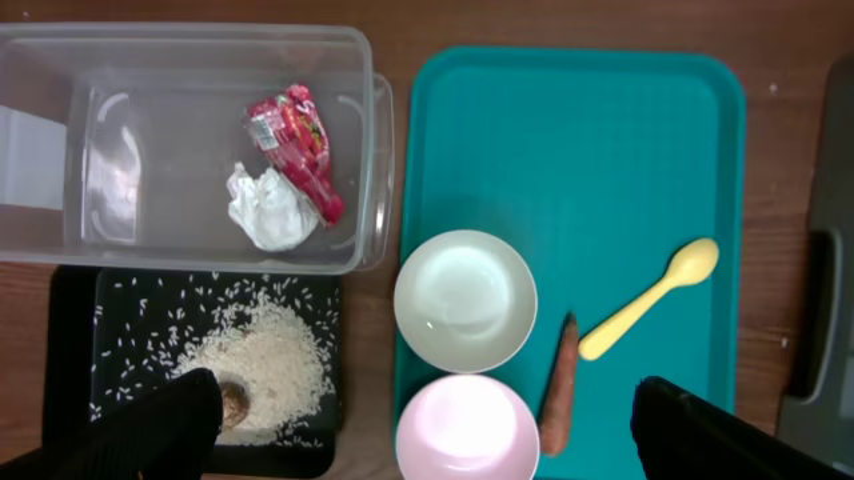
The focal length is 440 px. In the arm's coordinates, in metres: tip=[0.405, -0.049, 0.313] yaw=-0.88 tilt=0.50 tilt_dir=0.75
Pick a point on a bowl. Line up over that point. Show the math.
Bowl: pixel (463, 288)
Spot straight below the gripper: (437, 292)
Error right in the image ≈ 0.025 m
Error up in the image ≈ 0.004 m
Image right, in the arm's axes = (cos(yaw), sin(yaw)) = (cos(-0.88), sin(-0.88)) = (0.637, -0.771)
Image up, in the arm's axes = (-sin(yaw), cos(yaw)) = (0.771, 0.637)
Move = error right * image right + error up * image up = 0.025 * (0.637, -0.771) + 0.004 * (0.771, 0.637) = (0.019, -0.017) m
Target = tip + move = (0.405, -0.049) + (0.019, -0.017) = (0.424, -0.066) m
Length of the move = sqrt(0.019^2 + (-0.017)^2) = 0.025 m
Already lined up (within 0.02 m)? 0.025 >= 0.02, so no
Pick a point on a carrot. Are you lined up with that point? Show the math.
Carrot: pixel (555, 418)
Spot straight below the gripper: (437, 292)
Error right in the image ≈ 0.106 m
Error up in the image ≈ -0.109 m
Image right, in the arm's axes = (cos(yaw), sin(yaw)) = (cos(-0.88), sin(-0.88)) = (0.637, -0.771)
Image up, in the arm's axes = (-sin(yaw), cos(yaw)) = (0.771, 0.637)
Move = error right * image right + error up * image up = 0.106 * (0.637, -0.771) + (-0.109) * (0.771, 0.637) = (-0.017, -0.151) m
Target = tip + move = (0.405, -0.049) + (-0.017, -0.151) = (0.388, -0.200) m
Length of the move = sqrt((-0.017)^2 + (-0.151)^2) = 0.152 m
Lined up (within 0.02 m)? 0.152 >= 0.02, so no
